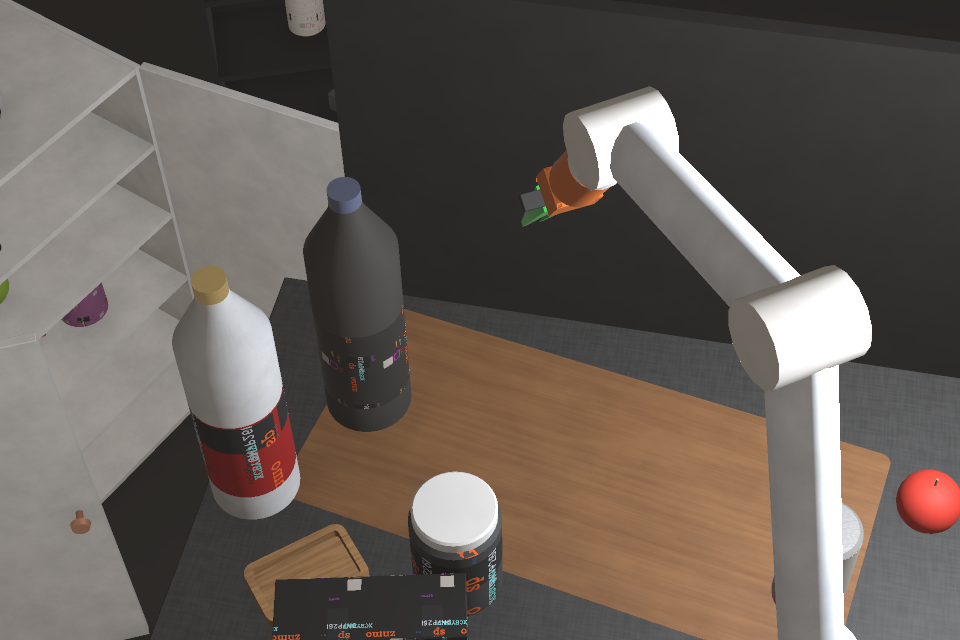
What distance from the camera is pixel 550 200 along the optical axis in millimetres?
1448

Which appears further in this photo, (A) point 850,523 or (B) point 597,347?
(B) point 597,347

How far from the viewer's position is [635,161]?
48.96 inches

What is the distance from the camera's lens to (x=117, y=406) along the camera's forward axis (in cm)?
250.8

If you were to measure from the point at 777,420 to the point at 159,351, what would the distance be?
163.5 cm

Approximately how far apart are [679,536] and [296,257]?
0.988m

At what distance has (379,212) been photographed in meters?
2.010

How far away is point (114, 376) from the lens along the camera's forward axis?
2.546 meters

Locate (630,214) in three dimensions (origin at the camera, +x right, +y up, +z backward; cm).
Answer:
(18.5, 13.0, -191.7)

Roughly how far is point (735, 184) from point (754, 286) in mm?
757

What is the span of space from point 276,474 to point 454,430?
200 mm

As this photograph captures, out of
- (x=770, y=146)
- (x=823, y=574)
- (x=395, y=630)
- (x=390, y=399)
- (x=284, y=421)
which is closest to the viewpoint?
(x=823, y=574)

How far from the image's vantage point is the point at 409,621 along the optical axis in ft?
4.434

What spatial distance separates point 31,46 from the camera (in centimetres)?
217.9

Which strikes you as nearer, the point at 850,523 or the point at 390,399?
the point at 850,523

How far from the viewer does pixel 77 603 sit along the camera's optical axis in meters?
2.305

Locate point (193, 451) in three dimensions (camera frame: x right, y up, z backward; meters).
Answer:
(-0.485, -0.222, -2.639)

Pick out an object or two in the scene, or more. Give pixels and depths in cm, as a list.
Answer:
- bottle (358, 311): 144.0 cm
